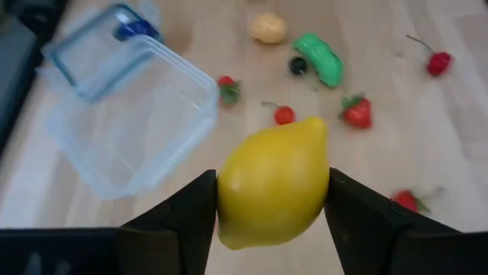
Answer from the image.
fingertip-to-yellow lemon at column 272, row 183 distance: 0.028m
